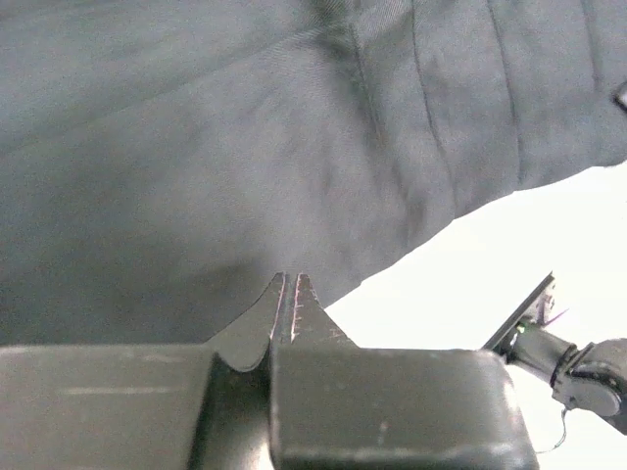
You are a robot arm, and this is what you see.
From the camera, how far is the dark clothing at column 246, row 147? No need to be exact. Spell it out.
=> seven inches
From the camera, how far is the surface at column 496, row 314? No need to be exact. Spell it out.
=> seventeen inches
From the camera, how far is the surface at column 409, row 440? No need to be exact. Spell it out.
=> one inch
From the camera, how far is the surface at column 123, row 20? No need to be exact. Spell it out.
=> five inches
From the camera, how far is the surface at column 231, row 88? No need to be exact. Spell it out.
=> six inches
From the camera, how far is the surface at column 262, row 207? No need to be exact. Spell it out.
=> seven inches
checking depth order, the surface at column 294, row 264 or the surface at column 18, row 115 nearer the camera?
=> the surface at column 18, row 115
